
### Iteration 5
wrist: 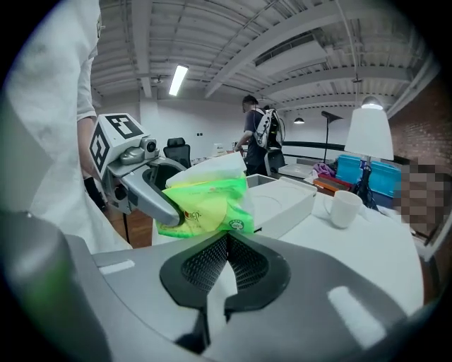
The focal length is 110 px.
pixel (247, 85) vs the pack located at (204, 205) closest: the pack located at (204, 205)
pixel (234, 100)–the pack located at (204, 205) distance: 5.1m
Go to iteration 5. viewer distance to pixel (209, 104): 3.6m

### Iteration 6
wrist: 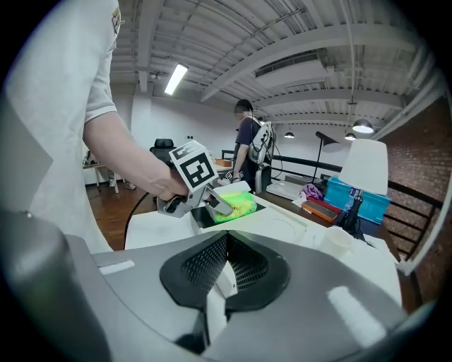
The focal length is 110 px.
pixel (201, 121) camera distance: 3.6m
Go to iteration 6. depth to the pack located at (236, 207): 0.3m
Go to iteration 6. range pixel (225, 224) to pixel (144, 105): 4.0m
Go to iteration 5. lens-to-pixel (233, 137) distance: 4.2m
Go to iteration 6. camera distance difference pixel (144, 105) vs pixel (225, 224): 2.1m
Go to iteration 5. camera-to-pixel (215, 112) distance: 3.7m
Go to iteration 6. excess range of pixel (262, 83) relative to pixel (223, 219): 1.9m
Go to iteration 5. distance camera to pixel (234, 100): 3.9m
